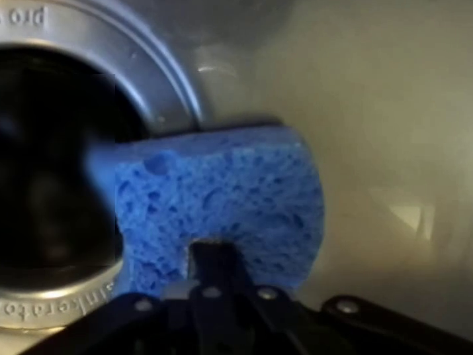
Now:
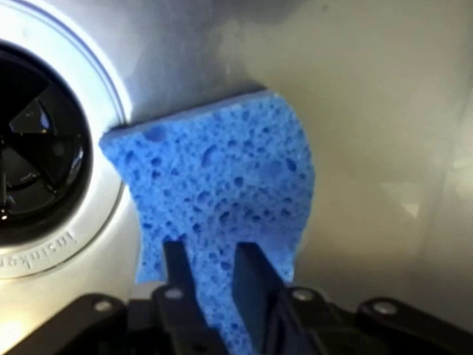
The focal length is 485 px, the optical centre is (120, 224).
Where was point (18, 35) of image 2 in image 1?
[74, 40]
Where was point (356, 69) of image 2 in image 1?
[464, 68]
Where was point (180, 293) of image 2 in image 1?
on the gripper
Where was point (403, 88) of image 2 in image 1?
out of view
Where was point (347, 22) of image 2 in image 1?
[456, 14]
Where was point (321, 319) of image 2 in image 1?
on the gripper
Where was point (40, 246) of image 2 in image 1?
[94, 289]
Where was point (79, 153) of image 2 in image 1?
hidden
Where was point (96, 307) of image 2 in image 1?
on the gripper
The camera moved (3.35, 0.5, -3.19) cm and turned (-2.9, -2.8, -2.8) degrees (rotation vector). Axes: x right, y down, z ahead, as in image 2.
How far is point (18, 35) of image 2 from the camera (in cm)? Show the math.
Match in image 1: (74, 40)
Lens distortion: small
With the camera's turn undone = (74, 40) rotated by (2.9, 2.8, 2.8) degrees = (107, 10)
Parallax in x = 107 − 18 = 89 px
Pixels from centre = 107 − 120 = -13 px
Depth = (focal length × move right − pixels from centre × move ahead) ÷ parallax = (485 × 3.35 − (-13) × (-3.19)) ÷ 89 = (1624.75 − 41.47) ÷ 89 = 1583.28 ÷ 89 = 17.8 cm
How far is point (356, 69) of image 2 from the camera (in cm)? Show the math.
Match in image 1: (464, 68)
Lens distortion: small
With the camera's turn undone = (464, 68) rotated by (2.9, 2.8, 2.8) degrees = (516, 53)
Parallax in x = 516 − 356 = 160 px
Pixels from centre = 516 − 120 = 396 px
Depth = (focal length × move right − pixels from centre × move ahead) ÷ parallax = (485 × 3.35 − 396 × (-3.19)) ÷ 160 = (1624.75 − (-1263.24)) ÷ 160 = 2887.99 ÷ 160 = 18.0 cm
